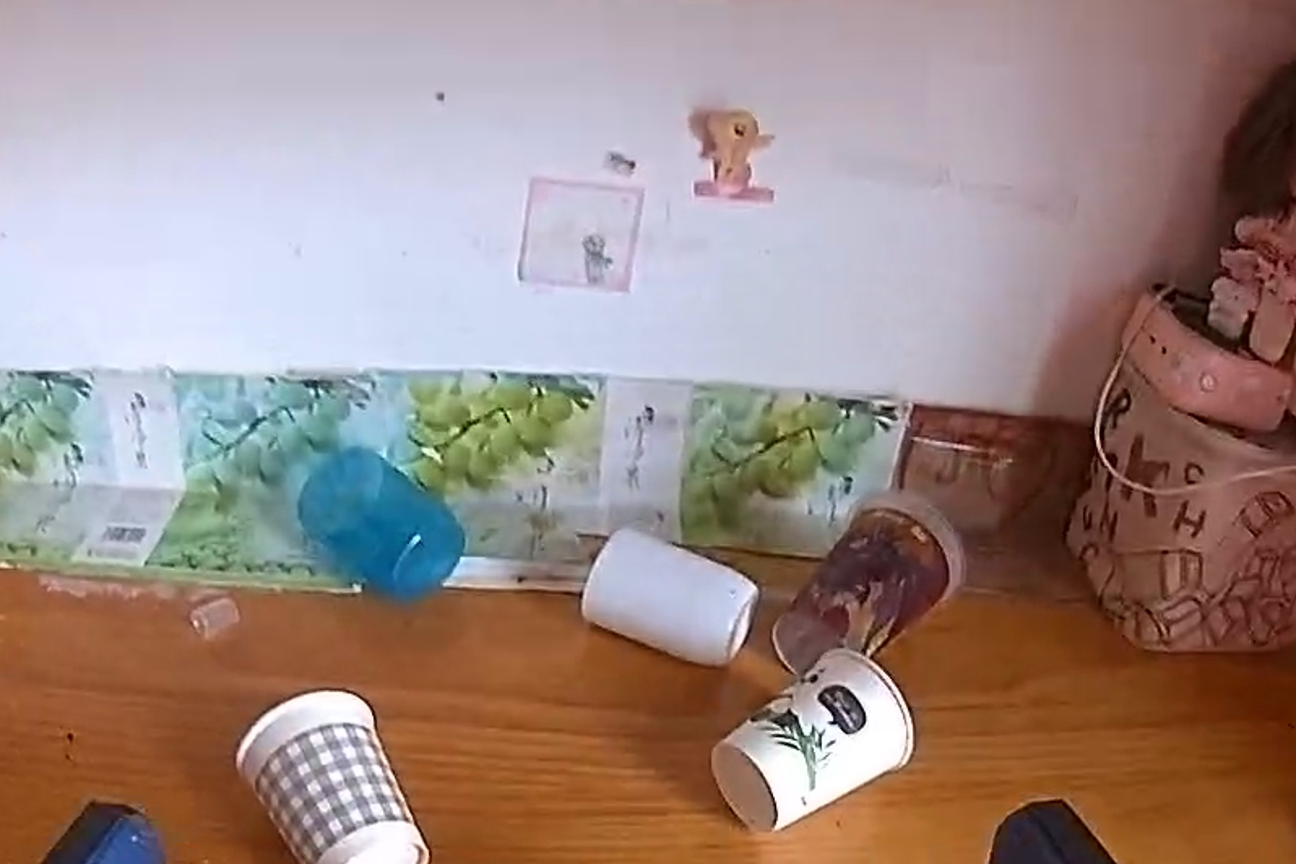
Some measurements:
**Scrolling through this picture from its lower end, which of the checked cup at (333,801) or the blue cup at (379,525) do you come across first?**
the checked cup

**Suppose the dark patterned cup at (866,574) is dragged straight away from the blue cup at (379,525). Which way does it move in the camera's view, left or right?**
right

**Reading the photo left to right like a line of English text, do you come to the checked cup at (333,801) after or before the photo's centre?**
before

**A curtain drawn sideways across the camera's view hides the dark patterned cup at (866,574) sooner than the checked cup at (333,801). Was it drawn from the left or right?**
right

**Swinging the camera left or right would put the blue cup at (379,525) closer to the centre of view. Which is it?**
left

